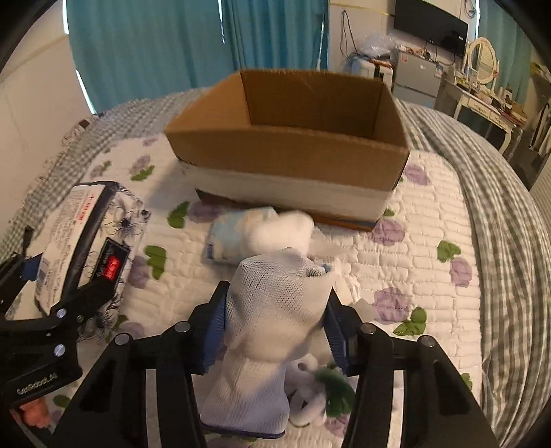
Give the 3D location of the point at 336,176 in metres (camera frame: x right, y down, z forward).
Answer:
(0.048, -0.038, 0.162)

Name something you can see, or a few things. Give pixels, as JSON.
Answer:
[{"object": "limp white mesh sock", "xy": [272, 310]}]

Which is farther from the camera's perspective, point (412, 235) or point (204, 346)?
point (412, 235)

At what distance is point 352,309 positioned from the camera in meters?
0.091

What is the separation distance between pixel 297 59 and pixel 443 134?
1814 millimetres

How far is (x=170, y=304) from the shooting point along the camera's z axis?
19.0 cm

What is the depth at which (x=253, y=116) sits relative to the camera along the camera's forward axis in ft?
1.057

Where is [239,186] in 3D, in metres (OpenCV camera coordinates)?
(-0.035, -0.036, 0.203)

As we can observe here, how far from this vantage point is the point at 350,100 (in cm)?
25.6

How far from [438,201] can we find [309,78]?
0.251 meters

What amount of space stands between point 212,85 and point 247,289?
1.860 m

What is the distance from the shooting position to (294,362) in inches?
4.75

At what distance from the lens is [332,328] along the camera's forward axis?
0.283 feet

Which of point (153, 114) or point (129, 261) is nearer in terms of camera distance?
point (129, 261)

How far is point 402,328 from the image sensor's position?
15.7 centimetres

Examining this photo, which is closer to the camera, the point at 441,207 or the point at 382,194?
the point at 382,194

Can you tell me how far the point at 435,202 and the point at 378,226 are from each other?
11.0 cm

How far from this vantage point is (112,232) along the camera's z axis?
0.107m
